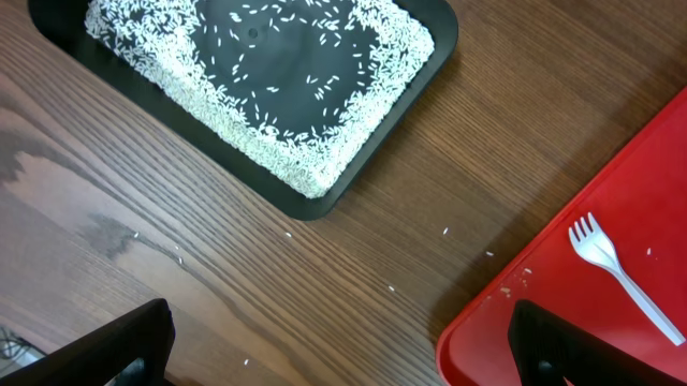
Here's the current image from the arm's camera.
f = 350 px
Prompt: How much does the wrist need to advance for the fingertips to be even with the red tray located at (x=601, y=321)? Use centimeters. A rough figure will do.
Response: 16 centimeters

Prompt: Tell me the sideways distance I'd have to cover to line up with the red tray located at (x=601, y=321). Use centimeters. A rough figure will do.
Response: right 23 centimeters

